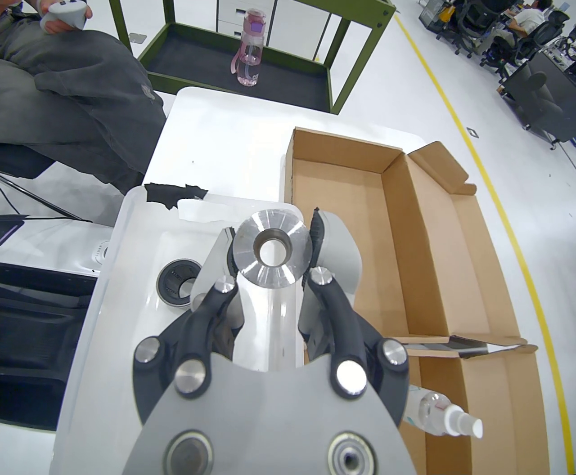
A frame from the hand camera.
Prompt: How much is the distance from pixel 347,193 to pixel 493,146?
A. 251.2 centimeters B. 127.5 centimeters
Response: A

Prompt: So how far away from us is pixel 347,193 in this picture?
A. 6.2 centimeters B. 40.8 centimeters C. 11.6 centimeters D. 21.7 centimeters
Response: B

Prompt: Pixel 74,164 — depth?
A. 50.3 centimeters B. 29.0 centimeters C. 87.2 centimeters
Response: A

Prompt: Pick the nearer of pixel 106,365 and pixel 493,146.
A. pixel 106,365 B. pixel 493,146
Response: A

